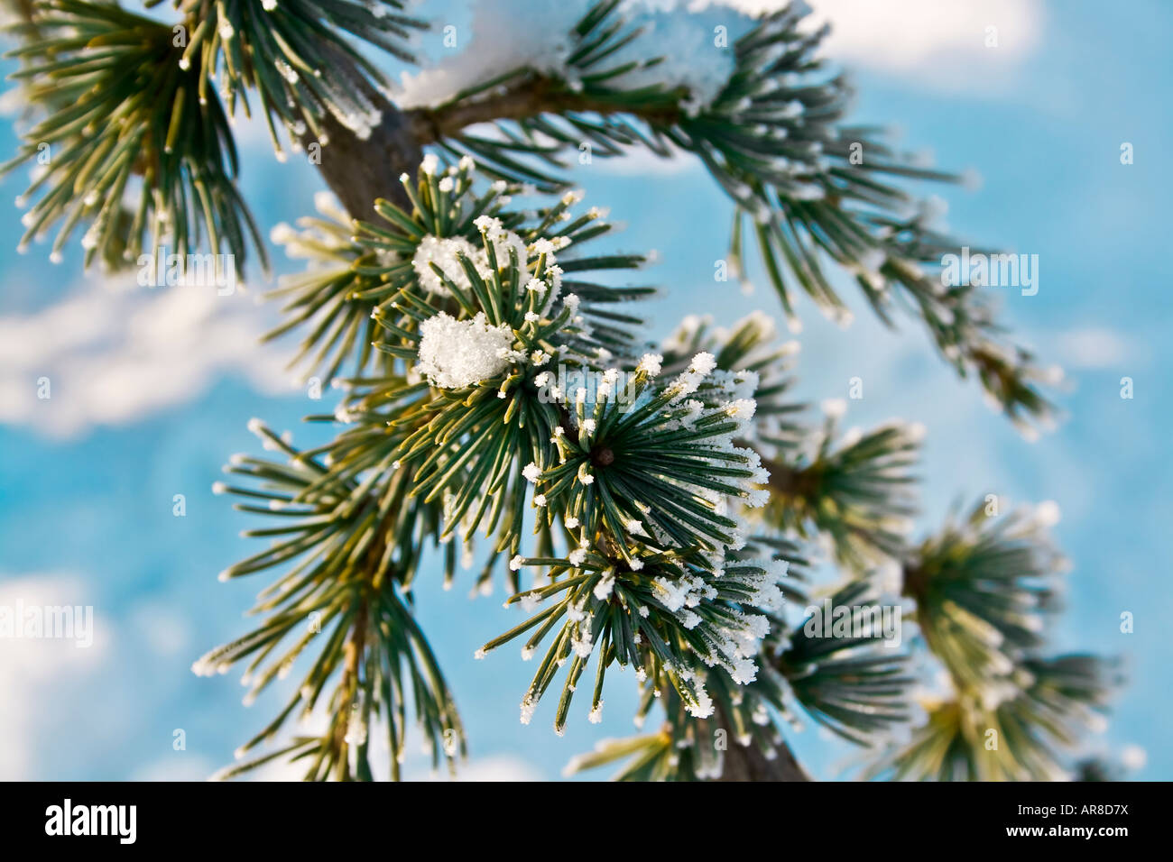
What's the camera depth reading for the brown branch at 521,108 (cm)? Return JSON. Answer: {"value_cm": 22.9}
